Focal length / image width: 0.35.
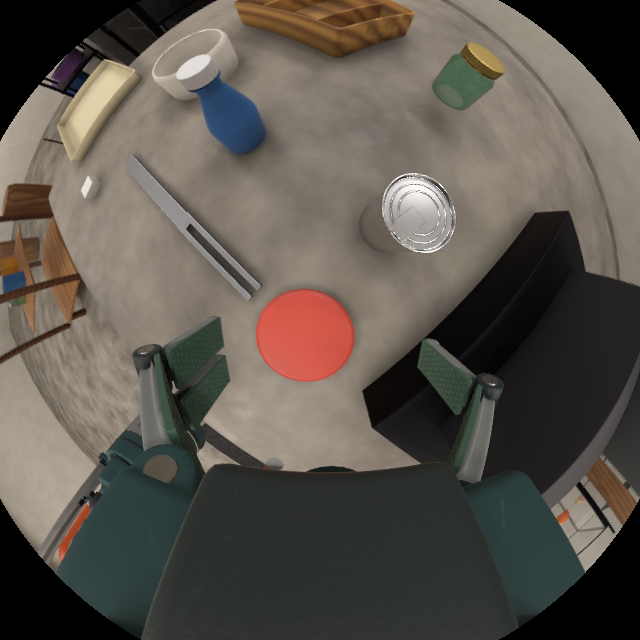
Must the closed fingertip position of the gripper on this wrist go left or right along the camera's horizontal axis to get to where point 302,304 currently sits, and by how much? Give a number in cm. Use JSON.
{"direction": "left", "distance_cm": 2.1}

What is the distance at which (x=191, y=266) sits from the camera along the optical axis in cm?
22.6

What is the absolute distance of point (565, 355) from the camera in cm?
11.6

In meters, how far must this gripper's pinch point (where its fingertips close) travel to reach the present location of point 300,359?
0.081

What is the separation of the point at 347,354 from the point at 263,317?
10.2 centimetres

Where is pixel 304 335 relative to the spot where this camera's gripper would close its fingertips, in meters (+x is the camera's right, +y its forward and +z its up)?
(-0.019, 0.067, 0.010)

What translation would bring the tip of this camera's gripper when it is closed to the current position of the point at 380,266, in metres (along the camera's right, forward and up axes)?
(0.062, 0.052, 0.084)

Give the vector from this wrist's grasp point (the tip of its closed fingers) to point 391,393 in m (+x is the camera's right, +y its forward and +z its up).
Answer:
(0.075, 0.048, -0.052)

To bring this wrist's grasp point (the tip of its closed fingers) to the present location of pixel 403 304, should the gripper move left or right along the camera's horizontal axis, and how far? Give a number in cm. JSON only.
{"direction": "right", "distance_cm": 9.2}

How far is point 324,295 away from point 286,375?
105mm

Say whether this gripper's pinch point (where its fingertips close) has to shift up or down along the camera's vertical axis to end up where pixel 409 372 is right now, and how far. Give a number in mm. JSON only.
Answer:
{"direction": "down", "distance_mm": 30}

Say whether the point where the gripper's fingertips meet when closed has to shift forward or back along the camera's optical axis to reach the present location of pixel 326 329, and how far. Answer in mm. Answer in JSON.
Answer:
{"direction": "forward", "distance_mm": 64}

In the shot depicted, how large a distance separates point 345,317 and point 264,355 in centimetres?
10.2

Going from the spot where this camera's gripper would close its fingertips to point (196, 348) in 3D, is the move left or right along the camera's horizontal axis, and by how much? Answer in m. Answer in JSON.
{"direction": "left", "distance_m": 0.084}

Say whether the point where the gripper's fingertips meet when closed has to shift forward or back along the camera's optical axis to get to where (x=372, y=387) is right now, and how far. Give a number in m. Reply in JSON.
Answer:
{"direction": "forward", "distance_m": 0.083}

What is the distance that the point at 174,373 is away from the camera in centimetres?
10.5

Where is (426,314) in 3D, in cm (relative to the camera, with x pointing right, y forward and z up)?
(12.6, 24.0, 0.7)

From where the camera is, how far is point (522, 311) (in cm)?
16.6

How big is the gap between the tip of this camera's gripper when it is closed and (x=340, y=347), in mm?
73

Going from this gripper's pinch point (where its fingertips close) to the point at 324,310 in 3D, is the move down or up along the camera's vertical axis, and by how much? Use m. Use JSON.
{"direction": "up", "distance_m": 0.037}
